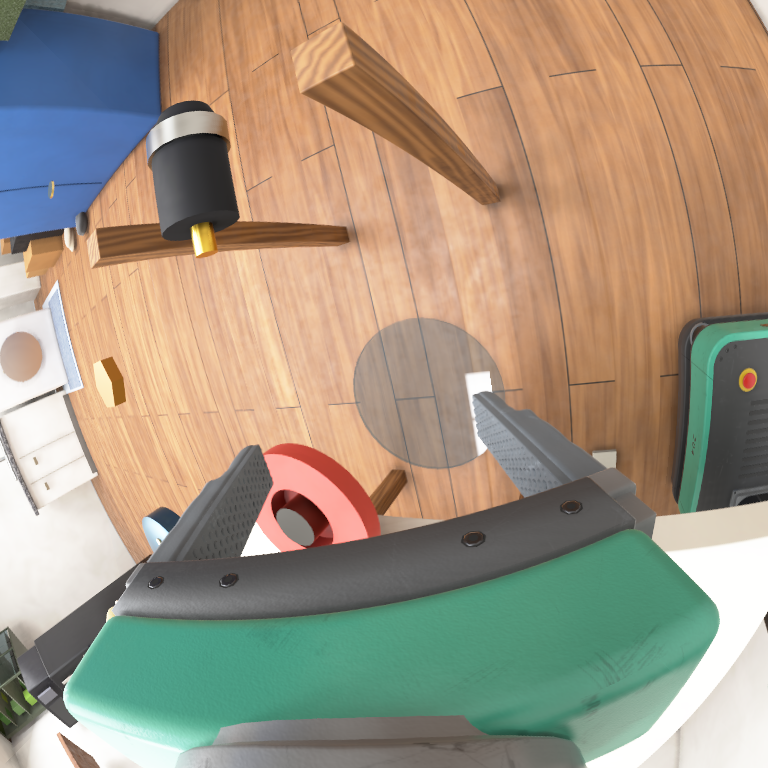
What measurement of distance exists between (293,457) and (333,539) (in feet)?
0.233

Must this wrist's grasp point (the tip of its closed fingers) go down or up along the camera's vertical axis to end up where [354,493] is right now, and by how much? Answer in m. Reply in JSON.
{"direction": "down", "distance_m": 0.045}

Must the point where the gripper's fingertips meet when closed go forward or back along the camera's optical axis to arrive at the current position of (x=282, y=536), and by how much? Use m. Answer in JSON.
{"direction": "forward", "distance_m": 0.102}

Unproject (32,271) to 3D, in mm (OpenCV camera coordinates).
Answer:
(-3266, -1045, 2168)

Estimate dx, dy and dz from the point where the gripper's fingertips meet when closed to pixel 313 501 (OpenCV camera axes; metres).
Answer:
(-0.043, 0.055, 0.066)

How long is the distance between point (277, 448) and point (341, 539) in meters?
0.082

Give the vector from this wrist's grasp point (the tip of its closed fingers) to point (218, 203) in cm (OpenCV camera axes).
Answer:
(-9.1, -13.7, 0.3)

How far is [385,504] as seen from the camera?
107.3 cm

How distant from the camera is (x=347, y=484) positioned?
24.1 centimetres

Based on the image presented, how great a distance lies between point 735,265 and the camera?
0.581 m

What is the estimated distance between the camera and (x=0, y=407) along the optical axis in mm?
1965

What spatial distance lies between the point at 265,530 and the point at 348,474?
114 millimetres

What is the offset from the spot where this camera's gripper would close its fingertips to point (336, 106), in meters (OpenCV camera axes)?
(-0.032, -0.262, 0.062)

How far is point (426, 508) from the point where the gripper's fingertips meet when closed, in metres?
1.129

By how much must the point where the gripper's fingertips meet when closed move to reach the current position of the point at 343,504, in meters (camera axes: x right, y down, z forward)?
(-0.020, 0.052, 0.054)

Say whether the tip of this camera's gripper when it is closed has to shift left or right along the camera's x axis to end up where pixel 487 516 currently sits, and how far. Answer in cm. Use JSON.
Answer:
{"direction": "right", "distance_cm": 2.9}

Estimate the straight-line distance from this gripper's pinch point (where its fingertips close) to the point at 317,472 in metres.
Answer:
0.072

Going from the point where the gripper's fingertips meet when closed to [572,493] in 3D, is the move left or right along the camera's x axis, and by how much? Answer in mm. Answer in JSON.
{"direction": "right", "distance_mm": 47}

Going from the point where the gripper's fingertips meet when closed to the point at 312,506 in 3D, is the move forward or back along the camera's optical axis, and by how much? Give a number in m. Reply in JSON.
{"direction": "forward", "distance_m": 0.078}

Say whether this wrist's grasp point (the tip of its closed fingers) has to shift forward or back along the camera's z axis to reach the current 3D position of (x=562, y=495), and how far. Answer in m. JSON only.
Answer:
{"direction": "back", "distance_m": 0.116}
